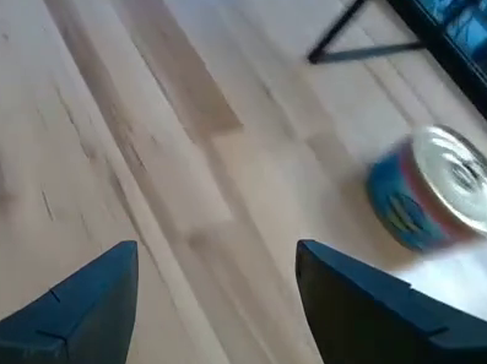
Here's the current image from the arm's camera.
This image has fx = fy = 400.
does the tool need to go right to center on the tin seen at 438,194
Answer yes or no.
Yes
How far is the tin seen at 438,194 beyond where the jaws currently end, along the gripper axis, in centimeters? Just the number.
12.2
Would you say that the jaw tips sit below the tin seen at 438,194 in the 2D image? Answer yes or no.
Yes
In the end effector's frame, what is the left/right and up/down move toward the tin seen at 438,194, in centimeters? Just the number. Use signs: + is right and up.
(13.8, -3.0)
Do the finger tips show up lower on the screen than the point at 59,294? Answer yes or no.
No
